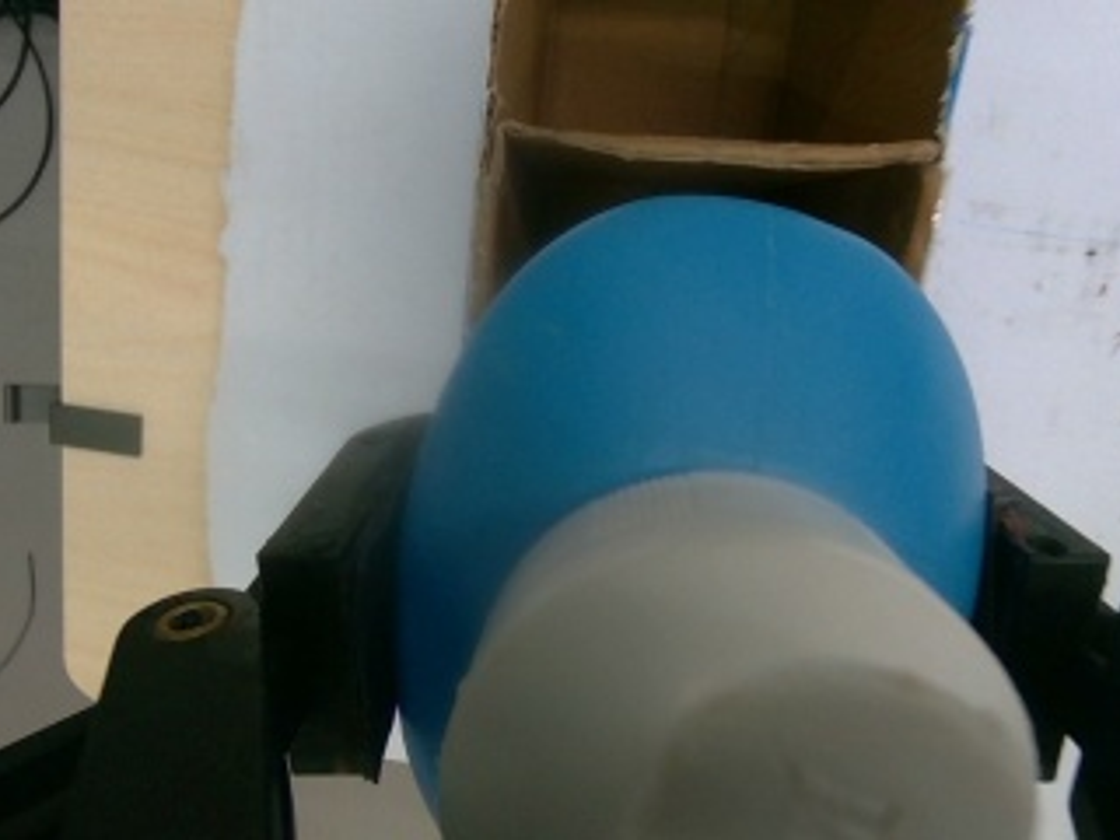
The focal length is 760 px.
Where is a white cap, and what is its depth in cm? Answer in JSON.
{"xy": [729, 687], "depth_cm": 4.5}
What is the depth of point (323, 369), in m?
0.35
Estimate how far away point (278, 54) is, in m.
0.32
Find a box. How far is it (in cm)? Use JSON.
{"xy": [771, 99], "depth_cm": 30.9}
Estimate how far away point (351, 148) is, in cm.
32.9
